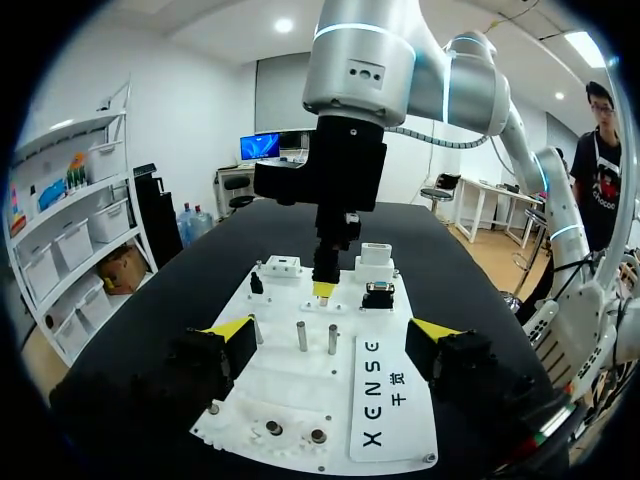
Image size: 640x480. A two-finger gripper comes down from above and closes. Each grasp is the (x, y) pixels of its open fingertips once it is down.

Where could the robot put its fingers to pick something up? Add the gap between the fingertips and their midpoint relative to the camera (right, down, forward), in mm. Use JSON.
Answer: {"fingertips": [[346, 304], [407, 305]], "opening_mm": 78, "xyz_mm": [60, 77, 252]}

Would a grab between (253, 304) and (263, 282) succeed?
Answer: Yes

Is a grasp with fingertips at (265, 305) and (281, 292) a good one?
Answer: No

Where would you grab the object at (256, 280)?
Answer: [[237, 295], [279, 289]]

